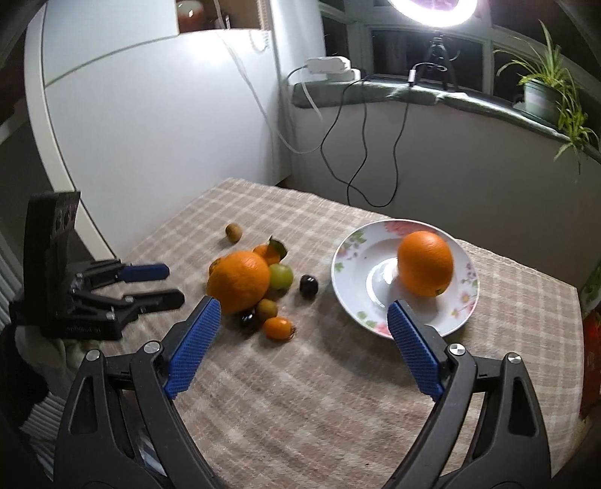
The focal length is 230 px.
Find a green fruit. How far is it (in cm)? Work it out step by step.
Position in the image: (282, 277)
Opposite edges: (281, 263), (282, 288)
Span in pixels = √((282 - 281)² + (288 - 263)²) = 25 px
True span ≈ 3.0 cm
Distance from the camera = focal length · true span / span in pixels = 230 · 3.0 / 25 = 27.6 cm
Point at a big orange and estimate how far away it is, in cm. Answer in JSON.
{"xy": [424, 255], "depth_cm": 20.9}
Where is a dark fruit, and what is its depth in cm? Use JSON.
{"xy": [310, 286], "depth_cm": 25.8}
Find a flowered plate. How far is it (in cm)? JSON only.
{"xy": [366, 284], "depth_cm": 26.0}
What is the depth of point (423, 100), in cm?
41.6
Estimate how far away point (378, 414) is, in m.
0.151
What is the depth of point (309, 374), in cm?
19.3
